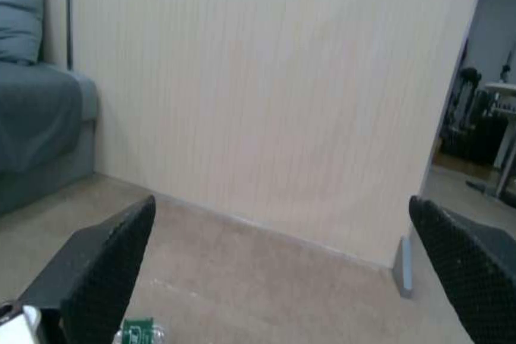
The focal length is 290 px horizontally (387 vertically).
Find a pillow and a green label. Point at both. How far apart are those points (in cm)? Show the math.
Pillow: pixel (6, 9), depth ≈ 94.1 cm
Green label: pixel (137, 330), depth ≈ 55.1 cm
Offset across the image ≈ 88.0 cm
Depth offset = 94.1 - 55.1 = 39.0 cm
Total distance = sqrt(offset across the image^2 + depth offset^2) = sqrt(88.0^2 + 39.0^2) = 96.3 cm
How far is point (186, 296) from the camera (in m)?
0.75
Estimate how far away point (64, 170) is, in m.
1.05
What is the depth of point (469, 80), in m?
4.68
